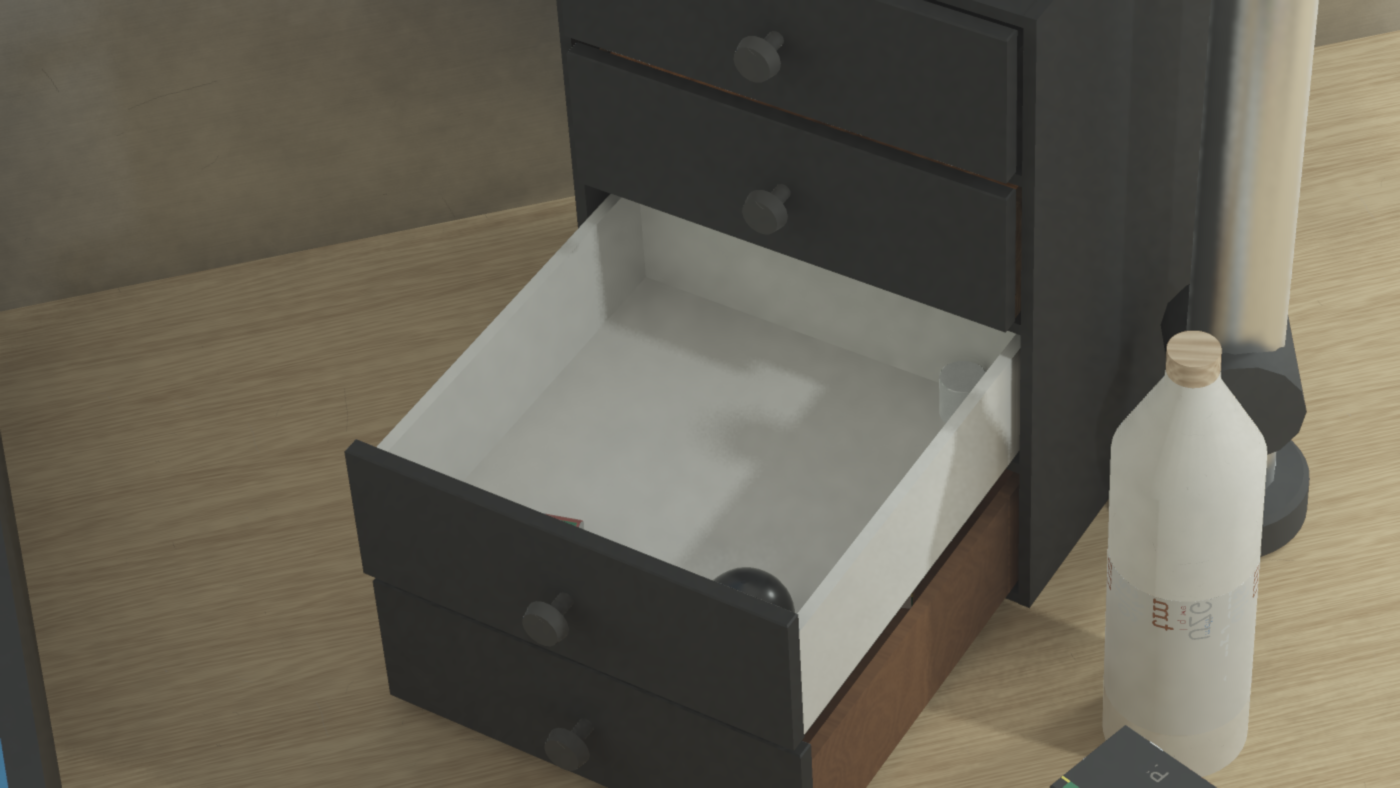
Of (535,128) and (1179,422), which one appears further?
(535,128)

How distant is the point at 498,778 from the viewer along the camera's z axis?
232.4 centimetres

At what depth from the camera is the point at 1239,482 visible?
2.141 metres

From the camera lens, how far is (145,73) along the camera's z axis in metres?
2.560

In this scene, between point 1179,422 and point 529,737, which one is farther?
point 529,737

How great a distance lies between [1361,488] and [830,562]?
405 millimetres

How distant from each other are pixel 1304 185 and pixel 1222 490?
60.5 centimetres

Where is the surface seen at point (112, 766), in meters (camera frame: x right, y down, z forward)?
(-0.361, 0.229, 2.347)

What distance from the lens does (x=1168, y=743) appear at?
7.463ft

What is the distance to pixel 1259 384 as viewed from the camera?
2330mm

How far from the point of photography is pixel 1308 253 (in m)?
2.639

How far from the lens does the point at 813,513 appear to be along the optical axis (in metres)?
2.300

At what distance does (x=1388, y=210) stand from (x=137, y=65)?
0.869m

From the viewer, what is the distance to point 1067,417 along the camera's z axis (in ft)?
7.709

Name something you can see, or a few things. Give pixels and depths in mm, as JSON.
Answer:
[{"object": "bottle", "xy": [1184, 562], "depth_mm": 2169}]

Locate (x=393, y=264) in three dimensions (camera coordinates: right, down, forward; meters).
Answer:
(-0.215, -0.091, 2.679)

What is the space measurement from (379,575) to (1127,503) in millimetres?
450

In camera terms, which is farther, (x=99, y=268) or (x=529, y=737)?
(x=99, y=268)
